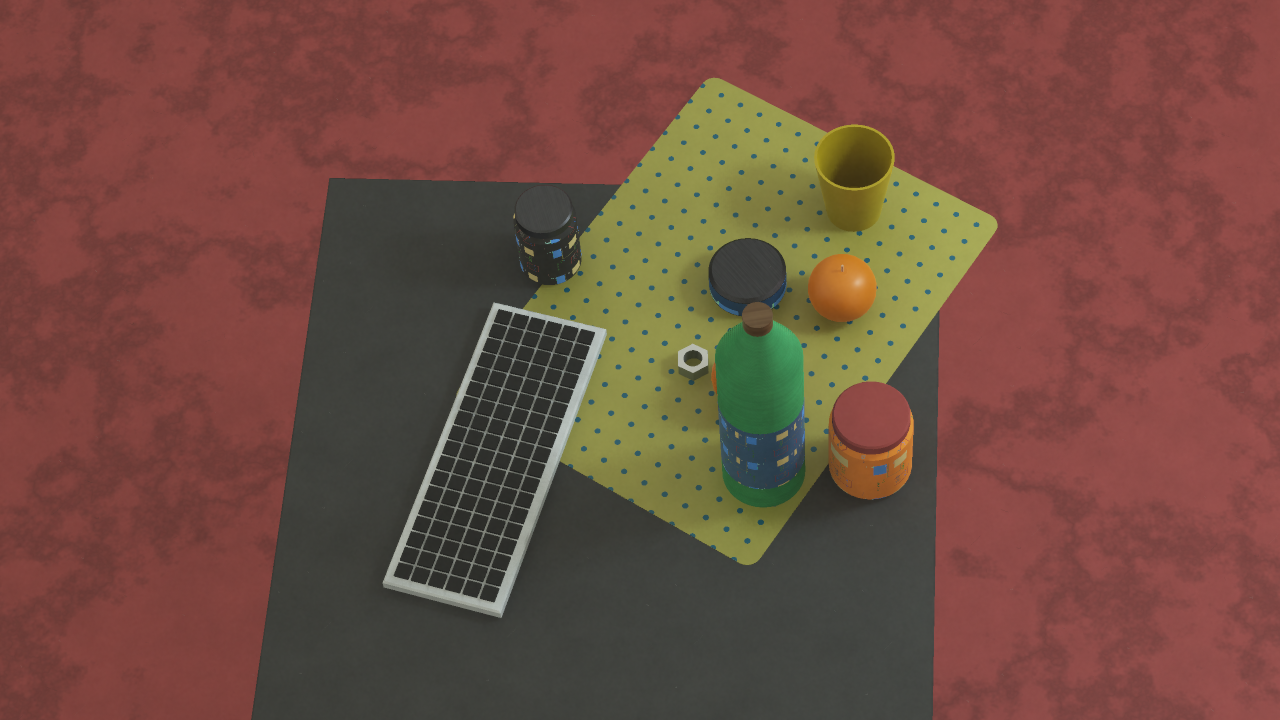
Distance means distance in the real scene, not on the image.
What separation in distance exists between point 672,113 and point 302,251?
0.593 m

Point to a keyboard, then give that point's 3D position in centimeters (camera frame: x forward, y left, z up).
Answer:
(495, 460), at (317.5, 15.3, -10.7)

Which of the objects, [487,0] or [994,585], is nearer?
[994,585]

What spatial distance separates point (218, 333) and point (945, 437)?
3.483 feet

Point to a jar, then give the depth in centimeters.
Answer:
[547,235], 322.0 centimeters

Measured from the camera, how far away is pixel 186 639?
13.427 feet

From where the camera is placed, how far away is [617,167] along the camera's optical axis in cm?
446.0

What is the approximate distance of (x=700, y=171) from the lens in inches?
132.85

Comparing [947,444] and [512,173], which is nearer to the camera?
[947,444]

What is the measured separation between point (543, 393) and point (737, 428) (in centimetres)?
28.3

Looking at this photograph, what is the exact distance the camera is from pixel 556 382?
10.568ft

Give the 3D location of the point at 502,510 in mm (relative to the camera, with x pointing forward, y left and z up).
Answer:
(3143, 144, -158)

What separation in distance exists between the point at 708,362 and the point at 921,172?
1.262 metres

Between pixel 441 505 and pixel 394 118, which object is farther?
pixel 394 118

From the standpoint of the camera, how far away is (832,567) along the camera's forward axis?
10.194ft

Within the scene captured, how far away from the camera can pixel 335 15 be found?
4.638 m

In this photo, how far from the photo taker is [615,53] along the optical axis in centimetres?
457.1

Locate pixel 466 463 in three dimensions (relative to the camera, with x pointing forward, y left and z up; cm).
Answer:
(317.5, 18.4, -11.0)

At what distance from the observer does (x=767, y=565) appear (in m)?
3.112
